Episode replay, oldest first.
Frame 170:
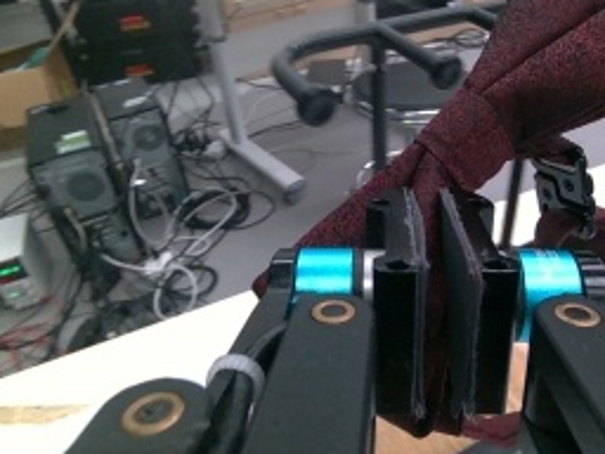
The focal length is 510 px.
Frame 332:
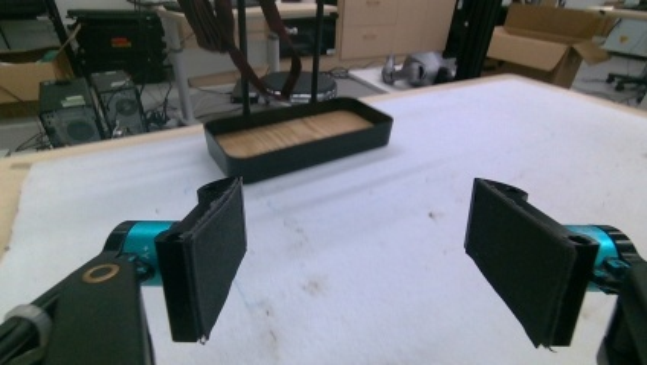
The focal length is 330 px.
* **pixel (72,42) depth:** 218 cm
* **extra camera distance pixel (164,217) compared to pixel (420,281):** 5 cm
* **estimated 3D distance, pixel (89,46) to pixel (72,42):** 9 cm
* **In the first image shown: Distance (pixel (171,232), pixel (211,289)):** 30 cm
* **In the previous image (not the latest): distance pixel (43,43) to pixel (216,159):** 99 cm
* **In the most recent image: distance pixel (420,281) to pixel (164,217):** 21 cm
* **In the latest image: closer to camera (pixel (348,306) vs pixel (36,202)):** pixel (348,306)
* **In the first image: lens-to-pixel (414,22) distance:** 21 cm
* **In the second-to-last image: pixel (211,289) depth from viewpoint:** 138 cm
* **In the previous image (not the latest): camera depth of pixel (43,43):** 230 cm
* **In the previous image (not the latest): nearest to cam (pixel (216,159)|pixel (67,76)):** pixel (216,159)
